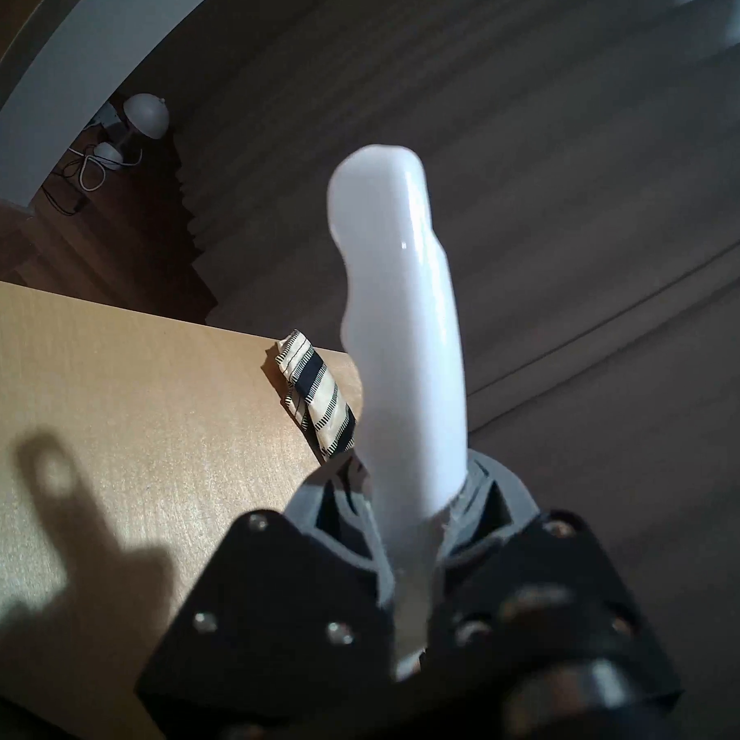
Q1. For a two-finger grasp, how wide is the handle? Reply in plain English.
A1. Something like 2.5 centimetres.

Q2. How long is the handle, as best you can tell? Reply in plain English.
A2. My estimate is 8.7 centimetres.

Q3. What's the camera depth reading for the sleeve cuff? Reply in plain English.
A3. It's 29.0 centimetres away.

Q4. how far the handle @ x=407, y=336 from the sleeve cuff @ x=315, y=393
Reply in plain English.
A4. approx 22.2 centimetres

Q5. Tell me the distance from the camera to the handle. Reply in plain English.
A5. Approximately 8.6 centimetres.

